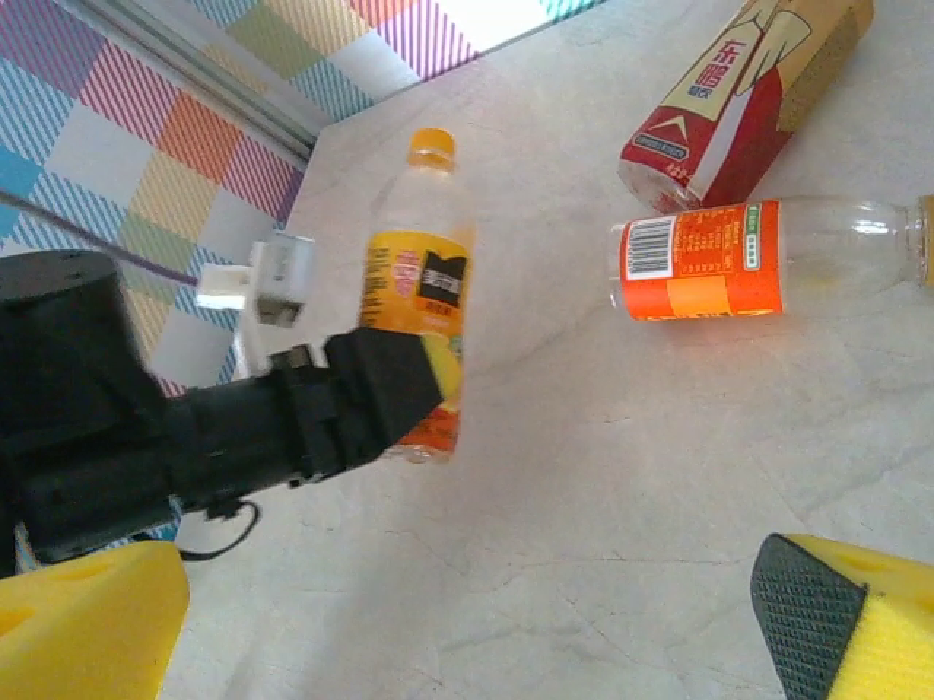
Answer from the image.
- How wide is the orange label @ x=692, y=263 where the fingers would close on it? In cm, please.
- I'd say 7.5 centimetres.
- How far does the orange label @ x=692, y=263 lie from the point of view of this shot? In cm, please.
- The orange label @ x=692, y=263 sits about 28.8 centimetres away.
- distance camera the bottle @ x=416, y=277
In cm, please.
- Around 30.3 centimetres.
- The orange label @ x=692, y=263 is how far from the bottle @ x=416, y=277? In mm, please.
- About 141 millimetres, straight-line.
